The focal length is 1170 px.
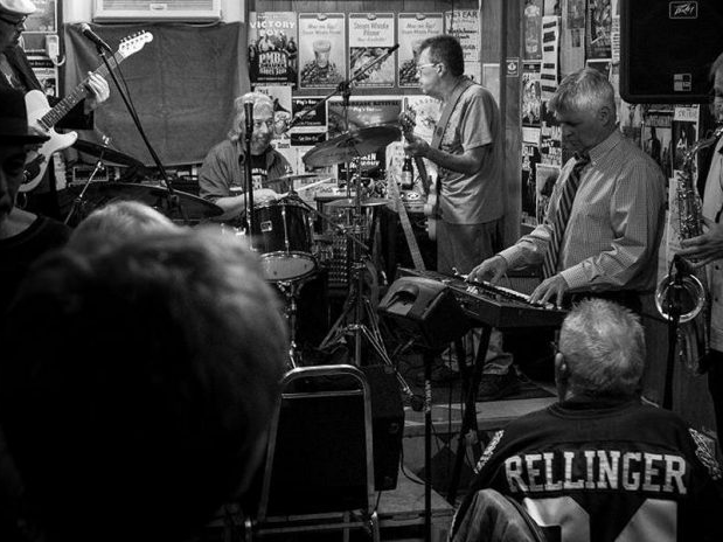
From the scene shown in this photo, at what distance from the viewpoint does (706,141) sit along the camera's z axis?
167 inches

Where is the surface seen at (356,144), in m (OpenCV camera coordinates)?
(-0.03, -0.72, 6.71)

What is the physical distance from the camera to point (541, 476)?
8.31ft

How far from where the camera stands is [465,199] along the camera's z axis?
21.7ft

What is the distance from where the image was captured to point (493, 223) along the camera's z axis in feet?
21.9

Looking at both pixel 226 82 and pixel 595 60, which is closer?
pixel 595 60

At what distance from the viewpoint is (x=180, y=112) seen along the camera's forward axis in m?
8.38

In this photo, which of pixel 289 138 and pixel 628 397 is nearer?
pixel 628 397

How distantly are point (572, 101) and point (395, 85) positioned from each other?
429 cm

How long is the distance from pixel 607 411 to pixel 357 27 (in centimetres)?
624

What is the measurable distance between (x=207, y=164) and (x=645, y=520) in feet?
17.1

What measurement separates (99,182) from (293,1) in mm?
2553

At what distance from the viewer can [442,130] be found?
6617 mm

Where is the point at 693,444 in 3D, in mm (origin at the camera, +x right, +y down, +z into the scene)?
(735, 384, 2595)

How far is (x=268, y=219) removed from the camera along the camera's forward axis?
6.58 metres

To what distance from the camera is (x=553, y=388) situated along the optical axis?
656cm

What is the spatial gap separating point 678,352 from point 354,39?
3.97 meters

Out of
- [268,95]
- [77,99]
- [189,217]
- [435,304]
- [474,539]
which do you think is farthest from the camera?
[268,95]

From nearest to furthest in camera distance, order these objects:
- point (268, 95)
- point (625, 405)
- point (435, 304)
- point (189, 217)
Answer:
point (625, 405), point (435, 304), point (189, 217), point (268, 95)

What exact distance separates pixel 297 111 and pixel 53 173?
11.2 feet

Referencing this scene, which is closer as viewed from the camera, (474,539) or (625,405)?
(474,539)

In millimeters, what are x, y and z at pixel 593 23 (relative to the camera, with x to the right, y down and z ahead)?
(1241, -1319, 6254)

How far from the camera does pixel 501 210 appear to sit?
6.72 m
